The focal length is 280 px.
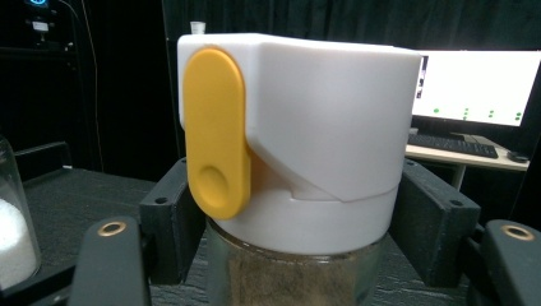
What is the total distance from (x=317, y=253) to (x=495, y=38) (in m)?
2.147

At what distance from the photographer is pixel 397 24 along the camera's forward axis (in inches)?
70.49

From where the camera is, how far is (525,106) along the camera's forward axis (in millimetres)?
1326

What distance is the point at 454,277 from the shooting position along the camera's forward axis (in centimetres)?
7.1

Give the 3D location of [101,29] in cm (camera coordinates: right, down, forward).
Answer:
(-72.1, -52.6, 117.7)

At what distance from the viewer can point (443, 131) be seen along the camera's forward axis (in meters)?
1.644

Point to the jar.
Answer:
(300, 147)

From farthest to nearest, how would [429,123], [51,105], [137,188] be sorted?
1. [429,123]
2. [51,105]
3. [137,188]

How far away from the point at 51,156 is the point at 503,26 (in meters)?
2.171

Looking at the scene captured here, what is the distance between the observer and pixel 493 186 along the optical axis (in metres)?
1.628

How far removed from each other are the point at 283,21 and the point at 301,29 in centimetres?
15.1

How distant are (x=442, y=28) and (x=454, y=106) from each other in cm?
56.5

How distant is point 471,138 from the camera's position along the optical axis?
1.568 m

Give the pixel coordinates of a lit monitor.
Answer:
(476, 87)

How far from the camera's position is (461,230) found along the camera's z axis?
6.7 centimetres

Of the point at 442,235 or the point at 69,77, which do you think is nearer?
the point at 442,235

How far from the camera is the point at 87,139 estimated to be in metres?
1.226

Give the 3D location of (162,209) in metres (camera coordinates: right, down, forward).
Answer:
(-0.026, 0.014, 0.068)

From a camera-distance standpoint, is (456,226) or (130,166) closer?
(456,226)
